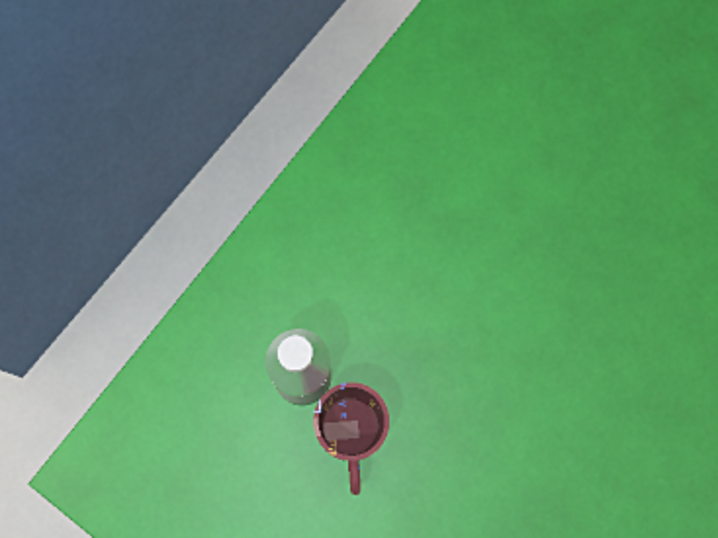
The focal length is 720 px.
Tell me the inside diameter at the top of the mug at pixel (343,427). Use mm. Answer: about 63 mm
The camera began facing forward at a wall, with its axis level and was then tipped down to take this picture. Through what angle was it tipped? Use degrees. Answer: about 74 deg
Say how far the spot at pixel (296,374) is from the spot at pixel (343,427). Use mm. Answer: about 135 mm
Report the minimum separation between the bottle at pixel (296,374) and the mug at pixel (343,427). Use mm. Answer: about 6 mm
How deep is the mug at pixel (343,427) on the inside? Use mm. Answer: about 73 mm
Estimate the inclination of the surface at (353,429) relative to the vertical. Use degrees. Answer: about 90 deg
